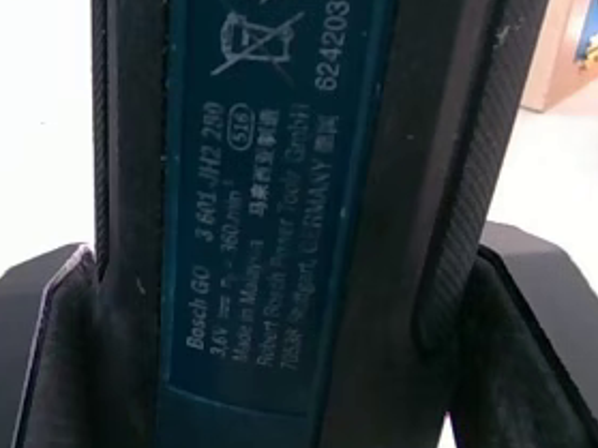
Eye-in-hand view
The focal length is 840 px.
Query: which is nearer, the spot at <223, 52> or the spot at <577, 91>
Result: the spot at <223, 52>
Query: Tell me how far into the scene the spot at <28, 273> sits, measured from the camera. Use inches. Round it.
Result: roughly 3 inches
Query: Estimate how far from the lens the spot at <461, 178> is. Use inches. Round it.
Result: roughly 3 inches
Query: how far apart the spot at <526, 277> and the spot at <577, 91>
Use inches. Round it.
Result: roughly 18 inches
